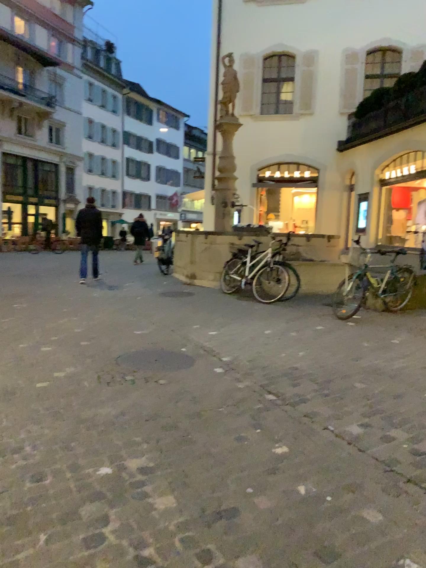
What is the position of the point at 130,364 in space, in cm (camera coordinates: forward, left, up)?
(429, 74, -79)

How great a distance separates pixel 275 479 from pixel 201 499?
0.43 m

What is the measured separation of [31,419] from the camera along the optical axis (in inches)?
118

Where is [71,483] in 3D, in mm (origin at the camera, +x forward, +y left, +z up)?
(2289, 688, -1004)

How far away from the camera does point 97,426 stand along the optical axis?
294cm

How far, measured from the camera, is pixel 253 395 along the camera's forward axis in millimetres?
3654

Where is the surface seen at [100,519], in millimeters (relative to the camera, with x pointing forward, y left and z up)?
(2029, 485, -1043)

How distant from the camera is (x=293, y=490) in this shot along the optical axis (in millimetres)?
2330

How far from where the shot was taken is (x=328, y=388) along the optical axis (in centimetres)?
383

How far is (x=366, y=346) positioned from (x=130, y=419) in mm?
2893

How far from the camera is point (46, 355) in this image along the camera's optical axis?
4383mm

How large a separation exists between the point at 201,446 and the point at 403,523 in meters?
1.13

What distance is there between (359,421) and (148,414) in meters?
1.43

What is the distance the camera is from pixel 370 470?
2.56 m

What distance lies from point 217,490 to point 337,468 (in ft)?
2.35

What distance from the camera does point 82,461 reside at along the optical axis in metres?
2.50

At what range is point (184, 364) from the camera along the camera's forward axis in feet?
14.4
